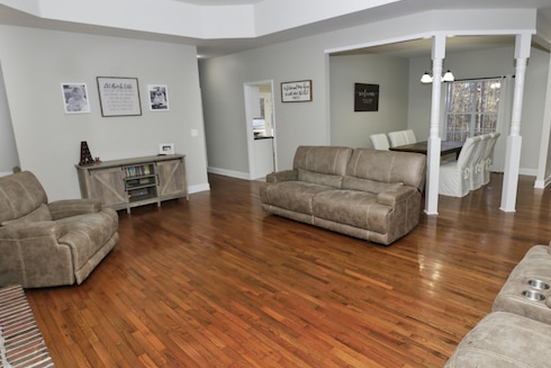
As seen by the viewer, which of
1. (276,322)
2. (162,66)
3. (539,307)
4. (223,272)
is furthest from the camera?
(162,66)

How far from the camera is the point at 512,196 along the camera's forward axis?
14.6 ft

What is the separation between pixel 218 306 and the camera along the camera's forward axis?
2.74 meters

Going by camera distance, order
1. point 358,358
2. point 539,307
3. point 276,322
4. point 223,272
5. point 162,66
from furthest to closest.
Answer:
point 162,66 > point 223,272 > point 276,322 > point 358,358 > point 539,307

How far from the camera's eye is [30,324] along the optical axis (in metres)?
2.46

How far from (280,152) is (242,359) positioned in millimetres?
4803

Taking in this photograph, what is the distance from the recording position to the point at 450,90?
25.3 feet

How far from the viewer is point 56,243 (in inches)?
122

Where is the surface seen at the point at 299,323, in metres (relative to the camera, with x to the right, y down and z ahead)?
(0.18, 0.98, 2.44)

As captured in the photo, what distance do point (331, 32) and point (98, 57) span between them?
3530mm

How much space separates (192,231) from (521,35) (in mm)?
4902

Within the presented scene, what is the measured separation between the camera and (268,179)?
4.95 meters

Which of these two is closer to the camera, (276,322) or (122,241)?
(276,322)

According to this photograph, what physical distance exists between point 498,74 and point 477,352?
742cm

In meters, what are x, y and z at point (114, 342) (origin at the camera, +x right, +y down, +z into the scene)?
(-1.05, 1.04, 2.39)

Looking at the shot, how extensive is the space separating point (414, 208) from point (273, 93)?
360cm

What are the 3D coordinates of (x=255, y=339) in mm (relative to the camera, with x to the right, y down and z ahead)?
(-122, 1025, 2316)

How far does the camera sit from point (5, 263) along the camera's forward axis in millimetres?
3128

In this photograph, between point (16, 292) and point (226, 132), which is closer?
point (16, 292)

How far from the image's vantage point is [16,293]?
9.45 ft

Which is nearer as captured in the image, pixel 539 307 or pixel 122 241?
pixel 539 307

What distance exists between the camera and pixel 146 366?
2.14 metres

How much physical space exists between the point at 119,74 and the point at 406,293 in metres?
5.19
